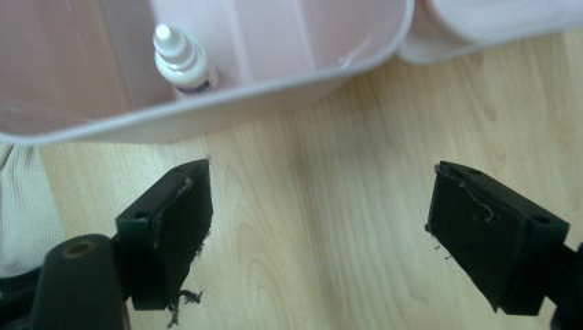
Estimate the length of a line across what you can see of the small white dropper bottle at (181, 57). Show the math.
Real size ≈ 2.7 cm
Endpoints: (163, 76), (197, 42)
Size in the image = √((197 - 163)² + (76 - 42)²) = 48 px
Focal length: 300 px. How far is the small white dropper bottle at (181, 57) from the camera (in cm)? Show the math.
Distance from the camera = focal length · real size / size in the image = 300 · 2.7 / 48 = 16.9 cm
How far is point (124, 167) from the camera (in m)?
0.218
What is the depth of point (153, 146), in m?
0.221
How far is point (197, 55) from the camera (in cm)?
16.1
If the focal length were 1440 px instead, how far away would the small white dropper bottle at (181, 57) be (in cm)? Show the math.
Distance from the camera = focal length · real size / size in the image = 1440 · 2.7 / 48 = 81.0 cm
